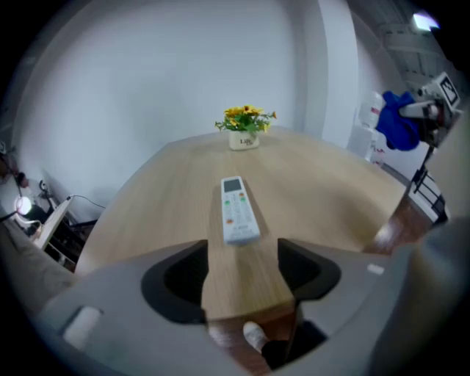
Estimate the white remote control located at (236, 208)'s real width, not how big it looks in the image. In meters, please. Around 0.050 m across.
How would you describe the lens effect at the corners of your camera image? Dark, rounded fisheye vignetting
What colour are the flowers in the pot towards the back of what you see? The flowers are yellow.
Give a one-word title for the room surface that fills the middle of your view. Table
